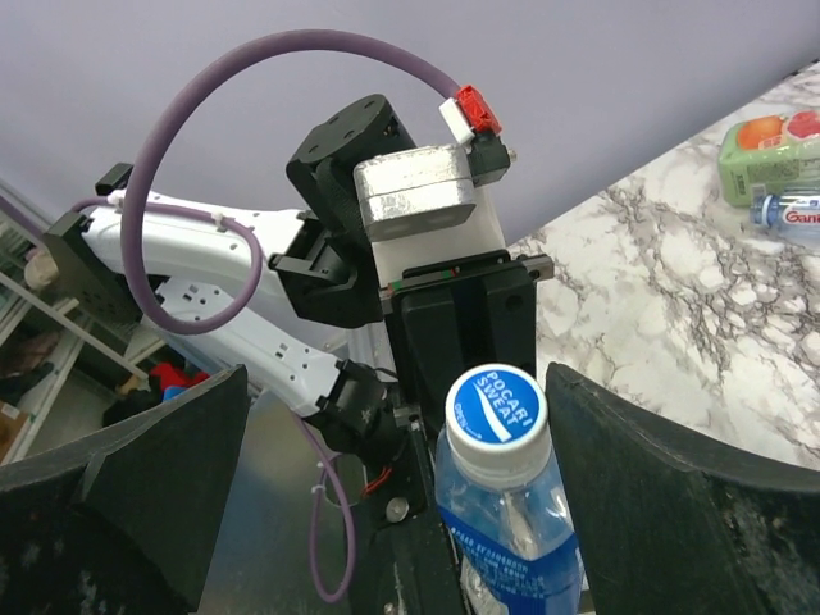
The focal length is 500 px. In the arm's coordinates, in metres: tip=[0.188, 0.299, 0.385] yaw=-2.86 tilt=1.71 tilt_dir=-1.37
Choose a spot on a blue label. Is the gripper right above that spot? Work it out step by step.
Blue label: at (496, 404)
Where the gripper would land: (459, 448)
Error right in the image ≈ 0.023 m
Error up in the image ≈ -0.006 m (as if seen from straight overhead; perspective puts the point's pixel above the landing spot)
Image right, in the arm's axes = (cos(yaw), sin(yaw)) = (cos(-2.86), sin(-2.86)) = (-0.961, -0.278)
Image up, in the arm's axes = (-sin(yaw), cos(yaw)) = (0.278, -0.961)
Move = error right · image right + error up · image up = 0.023 · (-0.961, -0.278) + (-0.006) · (0.278, -0.961) = (-0.024, -0.001) m
New position = tip + move = (0.188, 0.299) + (-0.024, -0.001) = (0.164, 0.298) m
Length of the move = √((-0.024)² + (-0.001)²) = 0.024 m
Lined up (within 0.02 m)? 0.024 ≥ 0.02, so no
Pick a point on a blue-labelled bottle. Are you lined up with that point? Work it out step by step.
Blue-labelled bottle: at (500, 490)
Where the gripper would land: (459, 448)
Error right in the image ≈ 0.012 m
Error up in the image ≈ -0.017 m
Image right, in the arm's axes = (cos(yaw), sin(yaw)) = (cos(-2.86), sin(-2.86)) = (-0.961, -0.278)
Image up, in the arm's axes = (-sin(yaw), cos(yaw)) = (0.278, -0.961)
Move = error right · image right + error up · image up = 0.012 · (-0.961, -0.278) + (-0.017) · (0.278, -0.961) = (-0.016, 0.013) m
New position = tip + move = (0.188, 0.299) + (-0.016, 0.013) = (0.172, 0.312) m
Length of the move = √((-0.016)² + 0.013²) = 0.021 m
Lined up (within 0.02 m)? 0.021 ≥ 0.02, so no
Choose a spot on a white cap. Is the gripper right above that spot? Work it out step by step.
White cap: at (500, 438)
Where the gripper would land: (459, 448)
Error right in the image ≈ 0.022 m
Error up in the image ≈ -0.016 m
Image right, in the arm's axes = (cos(yaw), sin(yaw)) = (cos(-2.86), sin(-2.86)) = (-0.961, -0.278)
Image up, in the arm's axes = (-sin(yaw), cos(yaw)) = (0.278, -0.961)
Move = error right · image right + error up · image up = 0.022 · (-0.961, -0.278) + (-0.016) · (0.278, -0.961) = (-0.026, 0.009) m
New position = tip + move = (0.188, 0.299) + (-0.026, 0.009) = (0.162, 0.308) m
Length of the move = √((-0.026)² + 0.009²) = 0.028 m
Lined up (within 0.02 m)? 0.028 ≥ 0.02, so no
